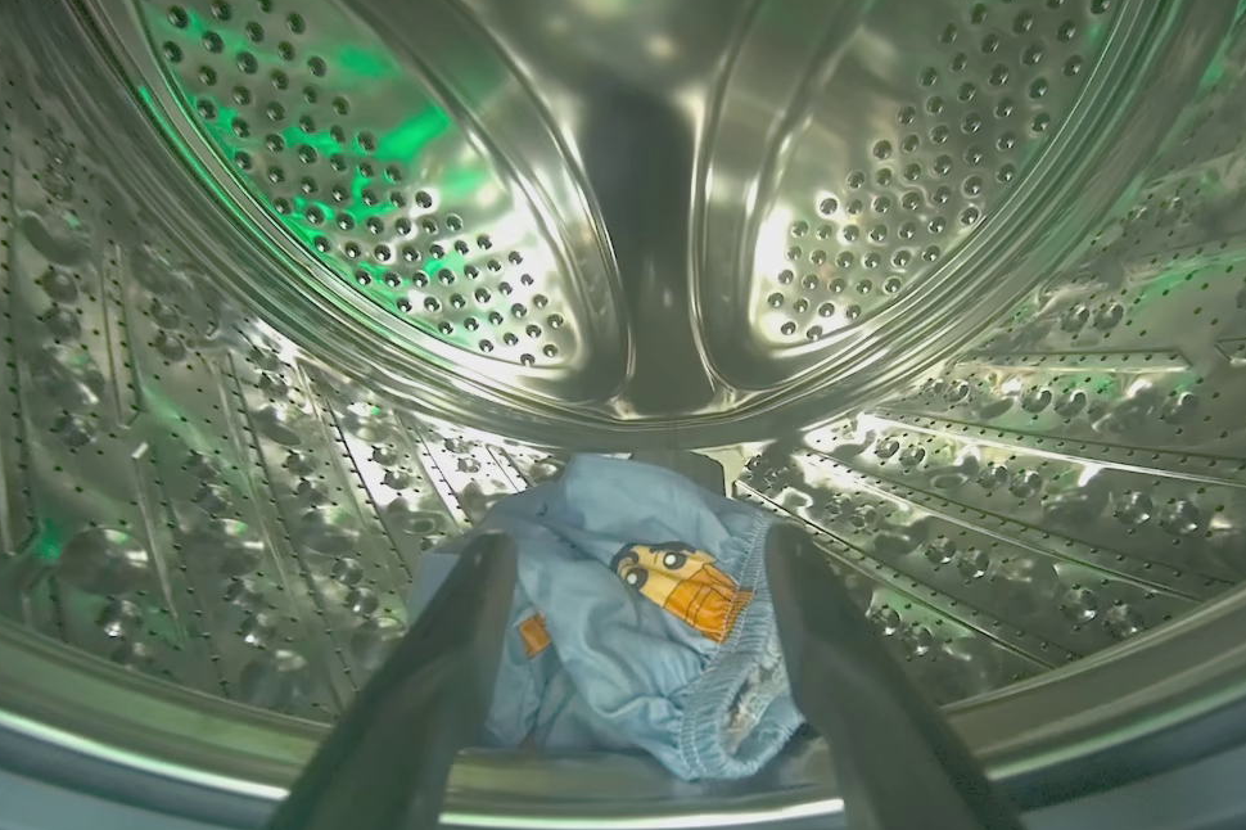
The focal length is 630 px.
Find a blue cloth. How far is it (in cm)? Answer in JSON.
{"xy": [644, 659], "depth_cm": 19.6}
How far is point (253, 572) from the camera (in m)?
0.272
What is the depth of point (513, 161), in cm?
31.8
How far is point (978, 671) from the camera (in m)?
0.249
